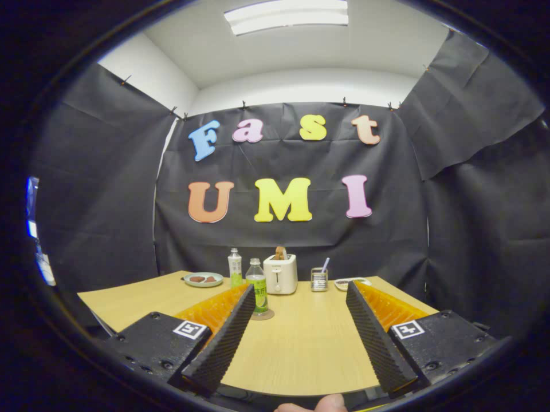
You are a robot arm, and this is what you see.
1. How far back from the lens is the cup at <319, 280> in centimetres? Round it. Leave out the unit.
72
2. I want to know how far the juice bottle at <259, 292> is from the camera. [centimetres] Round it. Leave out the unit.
50
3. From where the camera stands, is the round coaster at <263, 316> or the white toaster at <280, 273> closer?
round coaster
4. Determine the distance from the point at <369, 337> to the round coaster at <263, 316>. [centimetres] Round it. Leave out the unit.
51
